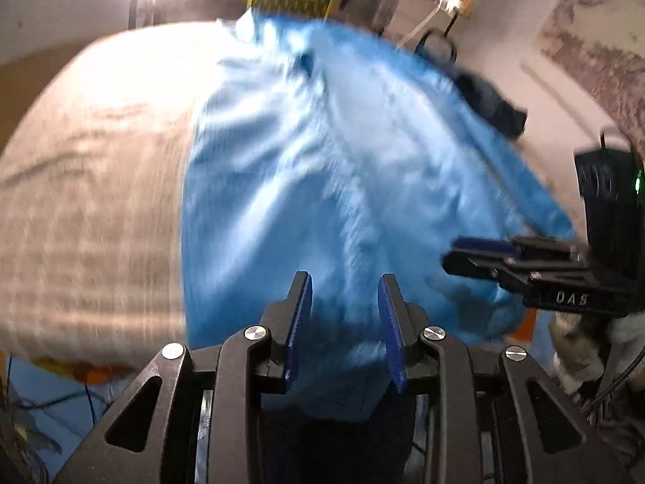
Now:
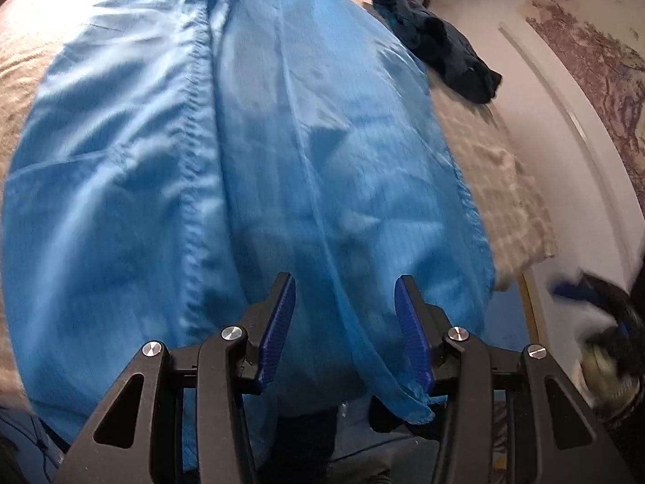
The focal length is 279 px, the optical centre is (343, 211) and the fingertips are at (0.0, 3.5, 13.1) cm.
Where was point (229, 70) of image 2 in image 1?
[340, 120]
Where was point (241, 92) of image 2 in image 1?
[351, 136]
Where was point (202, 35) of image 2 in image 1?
[314, 96]
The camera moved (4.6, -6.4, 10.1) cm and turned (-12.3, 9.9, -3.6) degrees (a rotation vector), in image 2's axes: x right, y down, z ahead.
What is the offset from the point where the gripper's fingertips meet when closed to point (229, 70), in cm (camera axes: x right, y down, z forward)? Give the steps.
Same point in image 1: (340, 120)
Lens distortion: too large to triangulate
Estimated depth ≈ 19.6 cm
Right of the camera ≈ -9.5 cm
Down from the camera ≈ -11.7 cm
From the fingertips = (right, down, depth) - fingertips = (-9.5, -11.7, 19.6) - (0.0, 3.5, 13.1) = (-9.5, -15.2, 6.5) cm
Between the fingers? no
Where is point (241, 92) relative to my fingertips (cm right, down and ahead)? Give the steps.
Same point in image 1: (351, 136)
Lens distortion: too large to triangulate
Estimated depth ≈ 19.6 cm
Right of the camera ≈ -8.1 cm
Down from the camera ≈ -9.4 cm
From the fingertips = (right, down, depth) - fingertips = (-8.1, -9.4, 19.6) - (0.0, 3.5, 13.1) = (-8.1, -12.9, 6.5) cm
Between the fingers? no
